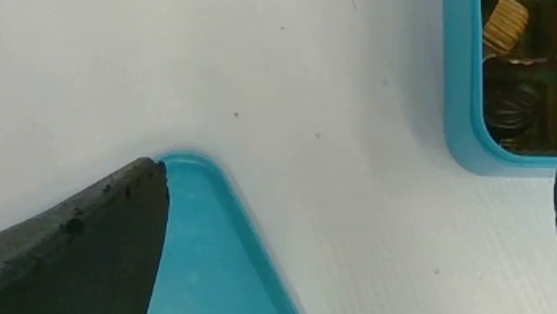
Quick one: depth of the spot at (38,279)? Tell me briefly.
9.7 cm from the camera.
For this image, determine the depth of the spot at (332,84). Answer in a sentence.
The spot at (332,84) sits about 34.2 cm away.
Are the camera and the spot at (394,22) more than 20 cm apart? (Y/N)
Y
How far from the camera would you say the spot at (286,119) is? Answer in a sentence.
It's roughly 34.1 cm from the lens.
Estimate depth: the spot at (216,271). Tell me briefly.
About 33.2 cm.
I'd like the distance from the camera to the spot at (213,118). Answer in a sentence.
I'd say 34.3 cm.
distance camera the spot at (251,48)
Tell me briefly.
Roughly 34.6 cm from the viewpoint.
